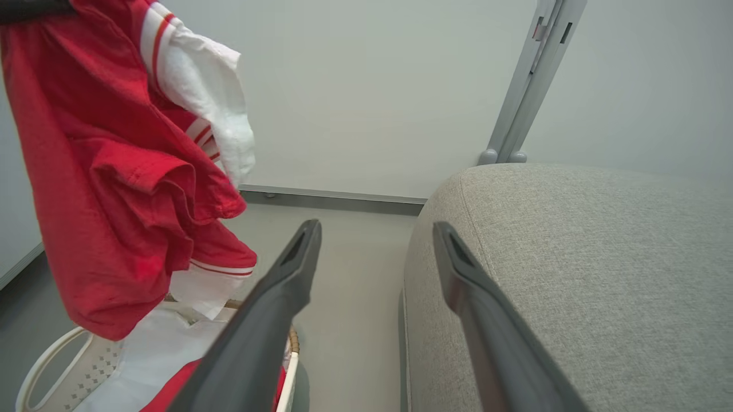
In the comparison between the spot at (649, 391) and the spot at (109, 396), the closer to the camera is the spot at (649, 391).
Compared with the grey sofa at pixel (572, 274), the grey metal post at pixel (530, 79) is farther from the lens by thirty-three centimetres.
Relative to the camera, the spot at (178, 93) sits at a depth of twenty centimetres.
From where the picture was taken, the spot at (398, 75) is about fifty-seven centimetres away.
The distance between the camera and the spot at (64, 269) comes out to nineteen centimetres.
